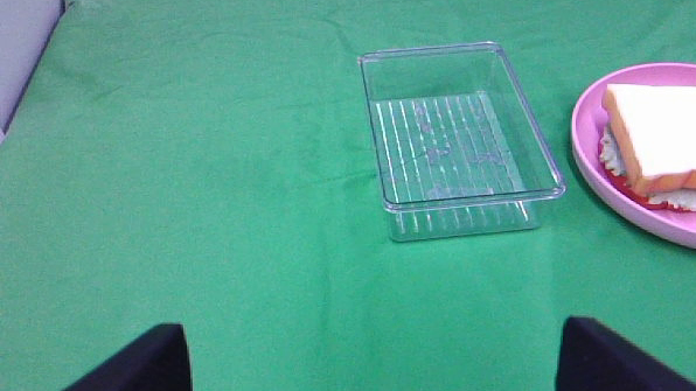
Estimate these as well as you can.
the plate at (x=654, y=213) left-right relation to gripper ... right
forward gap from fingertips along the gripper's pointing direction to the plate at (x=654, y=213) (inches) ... 12.5
